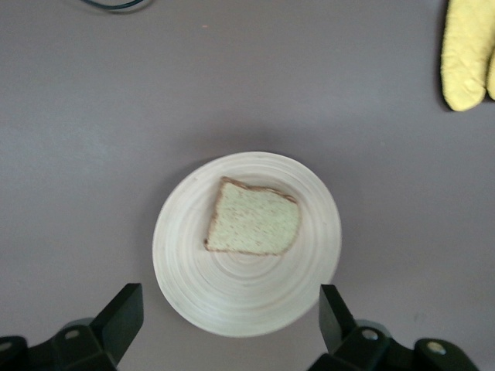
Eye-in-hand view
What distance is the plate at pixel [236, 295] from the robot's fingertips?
About 35.5 cm.
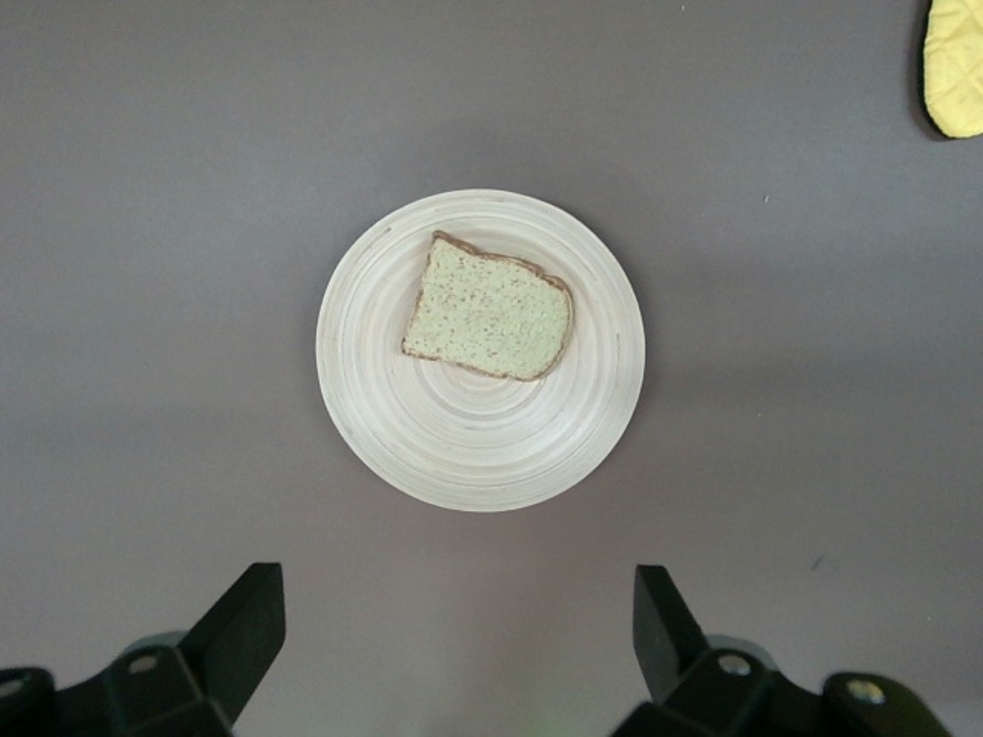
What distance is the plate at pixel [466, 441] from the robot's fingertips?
About 42.2 cm.
